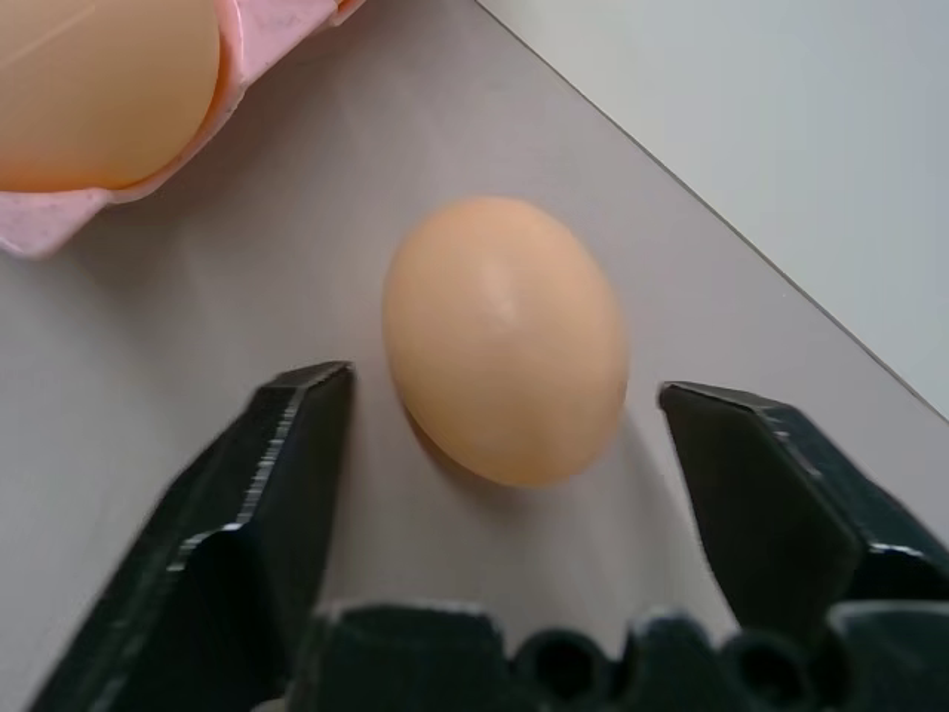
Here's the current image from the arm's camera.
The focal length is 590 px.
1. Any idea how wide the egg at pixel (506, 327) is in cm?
It's about 4.1 cm across.
